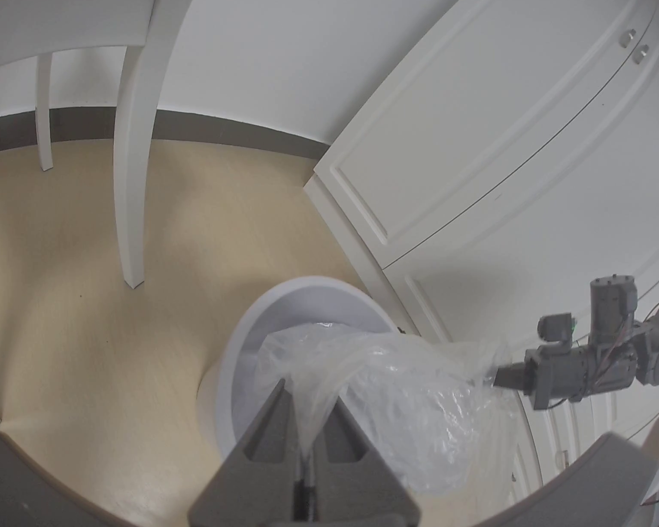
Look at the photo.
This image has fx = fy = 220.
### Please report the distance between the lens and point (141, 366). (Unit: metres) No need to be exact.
0.24 metres.

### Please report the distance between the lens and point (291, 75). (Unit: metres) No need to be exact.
0.54 metres.

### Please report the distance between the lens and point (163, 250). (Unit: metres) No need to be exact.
0.35 metres.

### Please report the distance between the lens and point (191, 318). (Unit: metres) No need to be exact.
0.33 metres.

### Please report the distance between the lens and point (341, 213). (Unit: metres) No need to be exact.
0.70 metres.

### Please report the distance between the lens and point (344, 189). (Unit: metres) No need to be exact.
0.66 metres.

